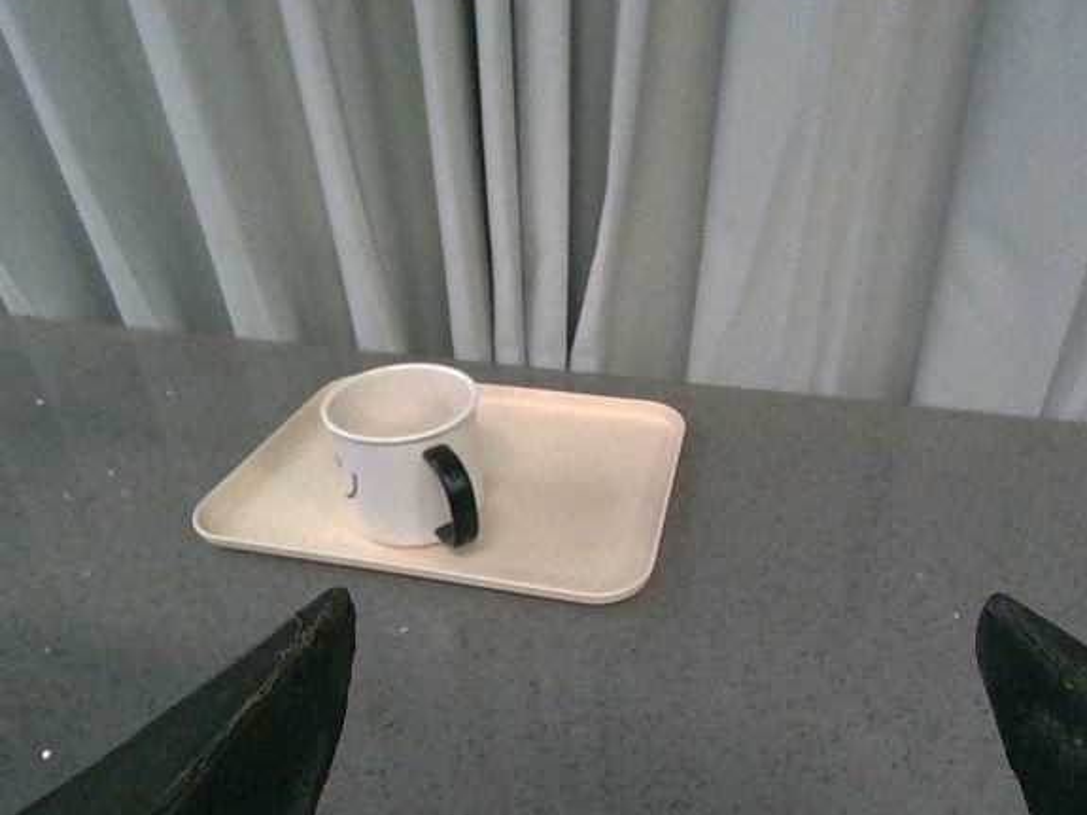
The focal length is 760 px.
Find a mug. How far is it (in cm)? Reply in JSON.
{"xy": [401, 418], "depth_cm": 50.3}
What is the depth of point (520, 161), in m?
0.593
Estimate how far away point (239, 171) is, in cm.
66.5
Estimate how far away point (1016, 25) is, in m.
0.473
